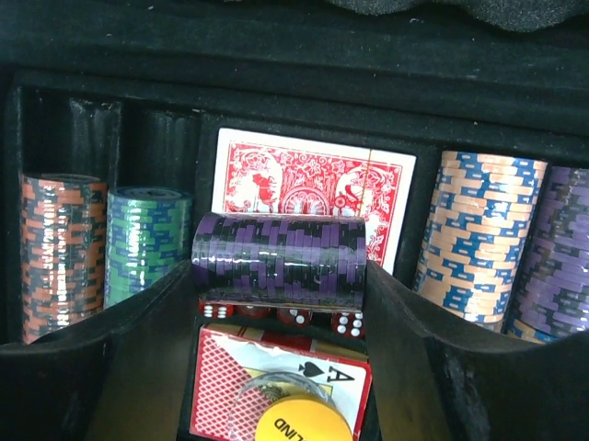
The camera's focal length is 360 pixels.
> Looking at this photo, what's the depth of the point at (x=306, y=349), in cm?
Approximately 18.0 cm.
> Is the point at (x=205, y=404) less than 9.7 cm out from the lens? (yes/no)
No.
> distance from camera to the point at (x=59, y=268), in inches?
Approximately 6.8 in.
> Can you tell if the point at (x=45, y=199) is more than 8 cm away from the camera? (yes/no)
Yes.
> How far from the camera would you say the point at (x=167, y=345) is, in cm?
Approximately 10.2 cm.
